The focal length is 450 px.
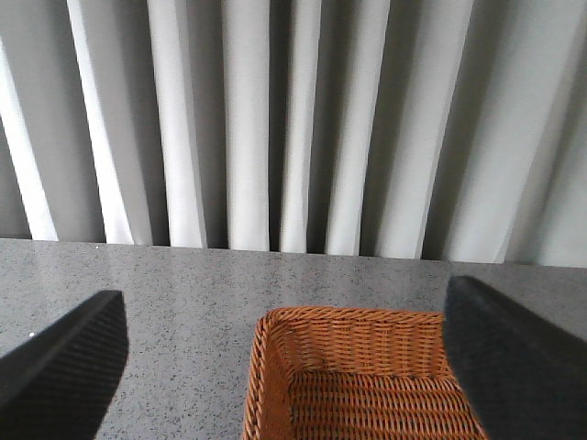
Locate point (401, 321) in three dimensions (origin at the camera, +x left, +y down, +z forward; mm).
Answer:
(-110, 125, 464)

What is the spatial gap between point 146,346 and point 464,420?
0.338 m

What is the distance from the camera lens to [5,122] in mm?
595

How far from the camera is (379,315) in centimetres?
46.6

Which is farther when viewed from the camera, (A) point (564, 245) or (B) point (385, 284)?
(A) point (564, 245)

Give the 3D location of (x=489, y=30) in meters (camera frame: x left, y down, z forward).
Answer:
(-0.236, -0.204, 0.547)

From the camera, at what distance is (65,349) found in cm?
7.5

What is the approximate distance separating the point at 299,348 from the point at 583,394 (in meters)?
0.430

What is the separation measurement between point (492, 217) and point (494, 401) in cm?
60.6

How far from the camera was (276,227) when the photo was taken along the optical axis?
0.692 meters

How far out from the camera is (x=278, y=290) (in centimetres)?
60.4

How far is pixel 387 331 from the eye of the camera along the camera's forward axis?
1.531 feet

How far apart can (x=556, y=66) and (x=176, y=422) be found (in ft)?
1.857

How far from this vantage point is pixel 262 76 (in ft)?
1.871

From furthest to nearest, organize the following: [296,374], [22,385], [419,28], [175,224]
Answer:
[175,224]
[419,28]
[296,374]
[22,385]

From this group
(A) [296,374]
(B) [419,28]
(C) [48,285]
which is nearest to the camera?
(A) [296,374]

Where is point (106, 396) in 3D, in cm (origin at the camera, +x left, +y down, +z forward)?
(3.6, 3.8, 8.8)

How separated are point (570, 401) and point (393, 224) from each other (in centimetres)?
60.5

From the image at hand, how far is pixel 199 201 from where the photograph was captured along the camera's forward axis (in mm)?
653

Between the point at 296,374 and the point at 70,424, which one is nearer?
the point at 70,424

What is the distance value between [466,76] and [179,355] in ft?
1.589

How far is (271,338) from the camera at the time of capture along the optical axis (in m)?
0.446

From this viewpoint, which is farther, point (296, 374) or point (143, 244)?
point (143, 244)
